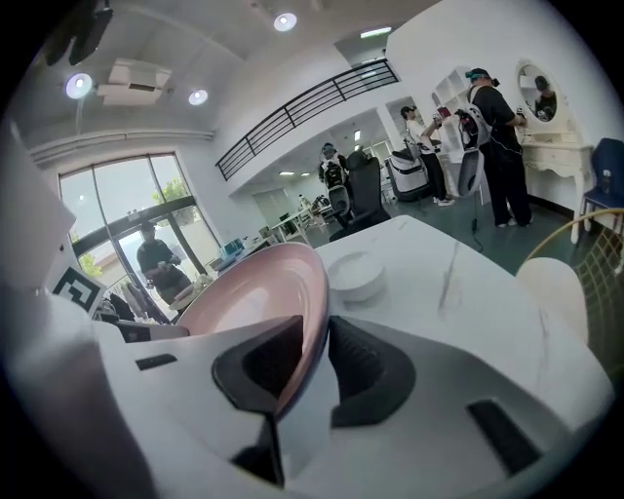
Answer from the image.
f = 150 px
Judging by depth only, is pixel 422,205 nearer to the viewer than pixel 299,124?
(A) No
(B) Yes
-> B
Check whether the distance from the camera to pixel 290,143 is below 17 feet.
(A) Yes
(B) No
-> A
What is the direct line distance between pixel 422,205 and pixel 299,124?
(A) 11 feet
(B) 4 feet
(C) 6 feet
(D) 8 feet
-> A
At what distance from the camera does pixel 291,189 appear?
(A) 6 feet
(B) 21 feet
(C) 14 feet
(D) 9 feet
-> B
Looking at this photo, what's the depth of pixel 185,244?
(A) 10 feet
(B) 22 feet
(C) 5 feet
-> A
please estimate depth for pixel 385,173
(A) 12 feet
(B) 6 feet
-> A
